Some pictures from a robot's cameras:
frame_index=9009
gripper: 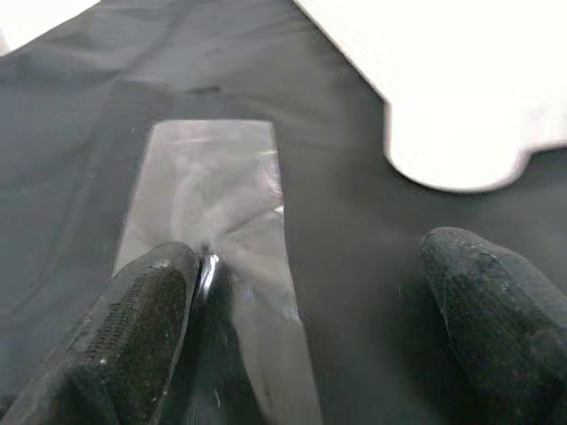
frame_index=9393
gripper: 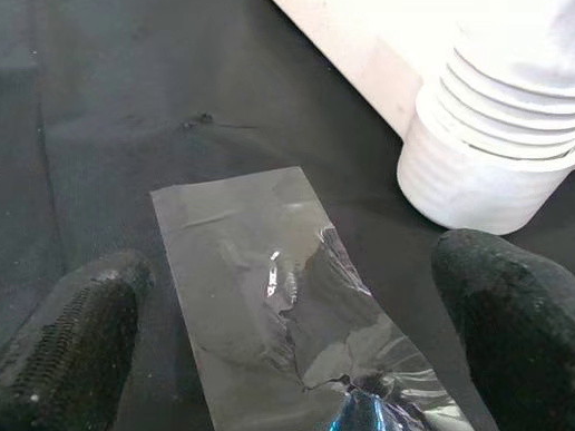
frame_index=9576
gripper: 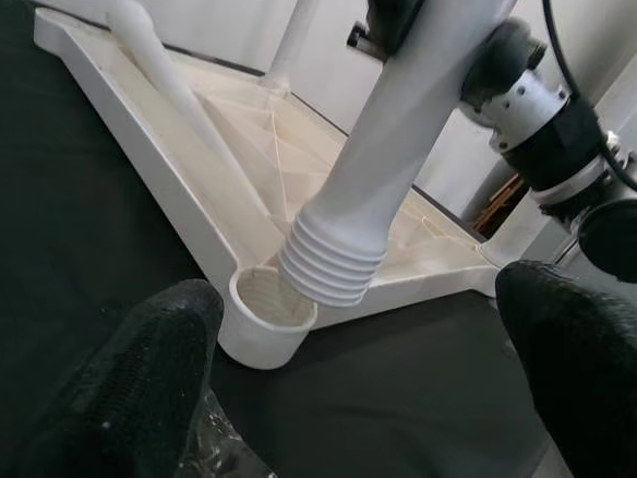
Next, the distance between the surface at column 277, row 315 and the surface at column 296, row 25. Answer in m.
about 0.514 m
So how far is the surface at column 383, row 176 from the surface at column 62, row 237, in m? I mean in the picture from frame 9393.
about 0.131 m
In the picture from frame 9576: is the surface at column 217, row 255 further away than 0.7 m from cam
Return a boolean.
false
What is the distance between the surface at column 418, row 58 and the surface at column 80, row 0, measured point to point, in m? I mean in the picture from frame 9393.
about 0.225 m
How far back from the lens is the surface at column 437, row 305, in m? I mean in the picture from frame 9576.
about 0.422 m
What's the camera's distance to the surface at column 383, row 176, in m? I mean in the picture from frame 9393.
about 0.199 m
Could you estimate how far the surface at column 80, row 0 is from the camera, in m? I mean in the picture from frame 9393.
about 0.286 m
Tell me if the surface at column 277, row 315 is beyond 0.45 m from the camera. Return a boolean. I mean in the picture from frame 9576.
false
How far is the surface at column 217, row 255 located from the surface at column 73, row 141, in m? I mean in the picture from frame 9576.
about 0.174 m
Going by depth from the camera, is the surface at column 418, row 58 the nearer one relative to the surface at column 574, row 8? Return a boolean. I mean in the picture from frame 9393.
false
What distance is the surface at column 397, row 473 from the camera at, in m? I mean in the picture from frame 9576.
about 0.243 m
